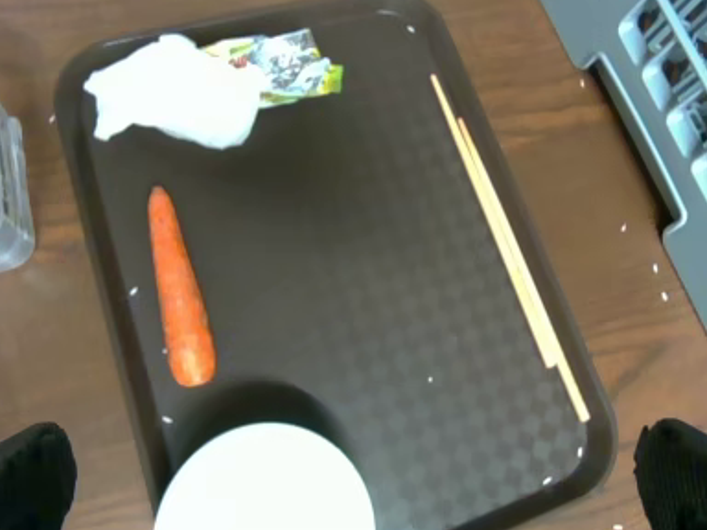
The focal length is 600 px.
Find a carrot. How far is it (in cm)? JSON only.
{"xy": [183, 308], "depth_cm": 37.5}
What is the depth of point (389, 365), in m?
0.41
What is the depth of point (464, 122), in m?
0.47
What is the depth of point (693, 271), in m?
0.45
